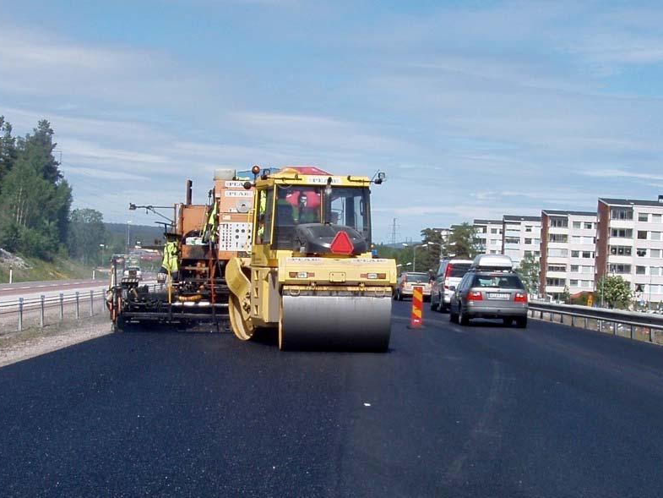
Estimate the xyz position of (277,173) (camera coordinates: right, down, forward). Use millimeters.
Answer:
(-951, -1323, 16704)

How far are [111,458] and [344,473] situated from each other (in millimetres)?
1812

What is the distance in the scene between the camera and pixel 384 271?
14.8 m

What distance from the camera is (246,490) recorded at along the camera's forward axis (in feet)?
20.8

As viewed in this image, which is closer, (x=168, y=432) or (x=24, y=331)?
(x=168, y=432)

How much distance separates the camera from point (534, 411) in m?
9.85

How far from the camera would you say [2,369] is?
13.0 m

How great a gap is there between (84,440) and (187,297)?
12396 mm

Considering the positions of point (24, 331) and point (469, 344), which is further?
point (24, 331)

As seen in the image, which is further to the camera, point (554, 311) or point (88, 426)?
point (554, 311)

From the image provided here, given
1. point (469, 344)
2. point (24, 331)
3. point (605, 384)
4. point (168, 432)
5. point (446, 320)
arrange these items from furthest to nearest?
point (446, 320)
point (24, 331)
point (469, 344)
point (605, 384)
point (168, 432)

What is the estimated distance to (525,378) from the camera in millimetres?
12746

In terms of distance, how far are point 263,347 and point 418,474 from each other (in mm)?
9626

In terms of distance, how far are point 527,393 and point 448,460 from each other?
4.10 meters

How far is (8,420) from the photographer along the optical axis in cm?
881

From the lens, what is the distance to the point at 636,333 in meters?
25.2

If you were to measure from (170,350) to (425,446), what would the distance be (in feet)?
27.2

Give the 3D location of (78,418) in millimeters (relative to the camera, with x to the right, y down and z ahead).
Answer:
(-2361, 1574, 8896)

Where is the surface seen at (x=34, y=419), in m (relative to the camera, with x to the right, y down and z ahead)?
(-2.75, 1.58, 8.84)

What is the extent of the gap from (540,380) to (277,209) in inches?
228

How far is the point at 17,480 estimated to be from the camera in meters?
6.59

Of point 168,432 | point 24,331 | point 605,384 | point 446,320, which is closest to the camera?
point 168,432

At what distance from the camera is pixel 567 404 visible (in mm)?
10433
